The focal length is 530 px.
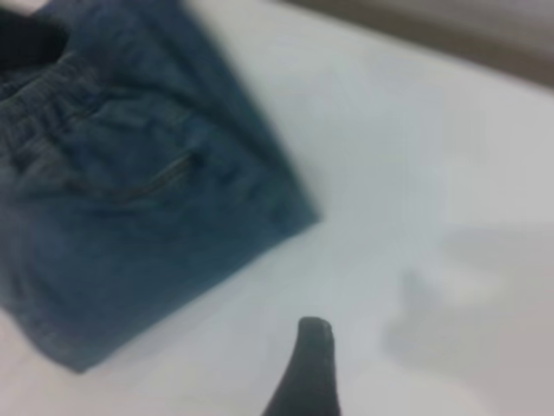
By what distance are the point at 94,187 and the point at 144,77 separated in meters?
0.102

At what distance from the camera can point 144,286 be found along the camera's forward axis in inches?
16.51

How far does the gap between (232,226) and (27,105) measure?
225 mm

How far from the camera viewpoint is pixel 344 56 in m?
0.424

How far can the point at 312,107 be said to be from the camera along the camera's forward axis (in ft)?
1.396

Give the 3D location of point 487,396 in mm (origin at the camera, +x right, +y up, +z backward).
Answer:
(148, -126, -365)

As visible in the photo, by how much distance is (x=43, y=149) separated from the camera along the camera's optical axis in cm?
45.7

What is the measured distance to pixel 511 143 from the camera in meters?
0.385

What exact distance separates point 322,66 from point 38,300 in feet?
0.993

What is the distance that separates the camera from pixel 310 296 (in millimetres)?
405

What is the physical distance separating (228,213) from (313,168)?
0.077 meters

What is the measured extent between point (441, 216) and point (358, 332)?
0.106m

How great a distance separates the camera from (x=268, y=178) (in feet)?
1.347

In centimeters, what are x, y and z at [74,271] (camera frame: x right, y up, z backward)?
(-16.2, -4.9, -43.4)

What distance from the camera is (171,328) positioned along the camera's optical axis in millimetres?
425

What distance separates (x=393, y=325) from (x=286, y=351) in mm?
82

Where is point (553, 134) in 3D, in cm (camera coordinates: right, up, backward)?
(20.0, 5.5, -37.8)

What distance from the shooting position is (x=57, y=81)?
0.469 metres
